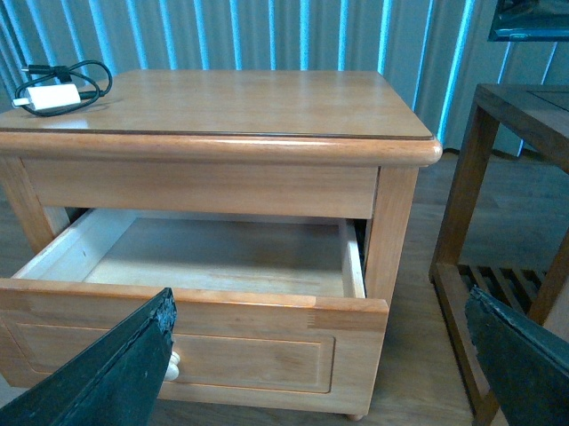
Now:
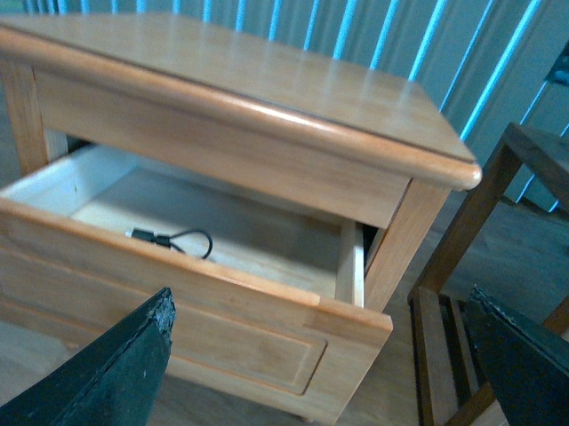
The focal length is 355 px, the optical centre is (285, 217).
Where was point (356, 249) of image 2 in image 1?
[351, 244]
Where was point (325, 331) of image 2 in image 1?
[329, 327]
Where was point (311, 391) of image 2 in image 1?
[336, 387]
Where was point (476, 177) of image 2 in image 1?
[437, 151]
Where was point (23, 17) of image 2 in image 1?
[3, 115]
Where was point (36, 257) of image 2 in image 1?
[59, 324]
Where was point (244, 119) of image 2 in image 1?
[213, 154]
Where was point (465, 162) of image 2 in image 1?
[423, 140]
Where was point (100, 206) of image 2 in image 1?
[111, 263]
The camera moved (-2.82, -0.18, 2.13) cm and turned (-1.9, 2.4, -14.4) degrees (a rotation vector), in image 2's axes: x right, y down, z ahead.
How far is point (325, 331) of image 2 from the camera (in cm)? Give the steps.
In image 1: (329, 327)
Lens distortion: small
Without the rotation = (329, 327) rotated by (1.9, -2.4, 14.4) degrees = (287, 320)
Shift in x = 287 - 325 = -38 px
Pixels from centre = 287 - 285 = 2 px
Depth = (focal length * move right - pixels from centre * move ahead) / shift = (355 * (-2.82) - 2 * 2.13) / (-38) = (-1001.1 - 4.26) / (-38) = -1005.36 / (-38) = 26.5 cm
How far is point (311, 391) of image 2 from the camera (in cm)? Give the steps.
In image 1: (336, 387)
Lens distortion: small
Without the rotation = (336, 387) rotated by (1.9, -2.4, 14.4) degrees = (279, 378)
Shift in x = 279 - 311 = -32 px
Pixels from centre = 279 - 285 = -6 px
Depth = (focal length * move right - pixels from centre * move ahead) / shift = (355 * (-2.82) - (-6) * 2.13) / (-32) = (-1001.1 - (-12.78)) / (-32) = -988.32 / (-32) = 30.9 cm
